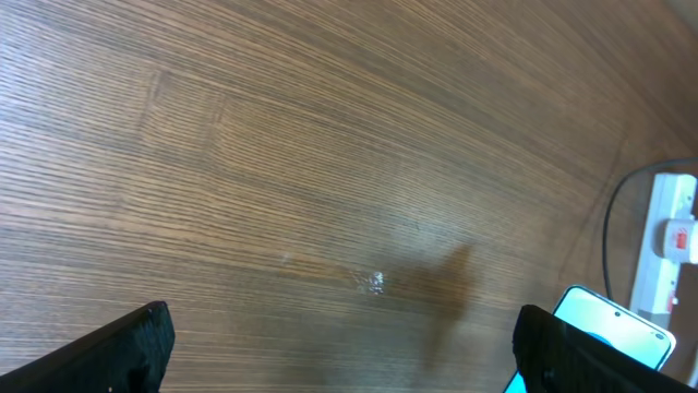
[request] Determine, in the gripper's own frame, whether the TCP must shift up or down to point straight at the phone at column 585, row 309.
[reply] down
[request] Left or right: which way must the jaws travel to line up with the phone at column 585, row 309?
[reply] right
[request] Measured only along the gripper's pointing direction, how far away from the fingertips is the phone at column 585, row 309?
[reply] ~12.7 centimetres
